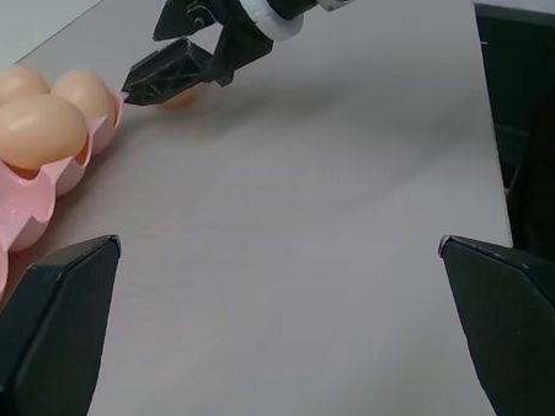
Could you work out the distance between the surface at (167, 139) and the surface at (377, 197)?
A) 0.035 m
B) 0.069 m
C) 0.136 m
C
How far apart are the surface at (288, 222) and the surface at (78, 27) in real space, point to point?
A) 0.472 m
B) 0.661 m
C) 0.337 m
C
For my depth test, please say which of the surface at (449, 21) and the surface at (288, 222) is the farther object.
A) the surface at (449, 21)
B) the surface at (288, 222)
A
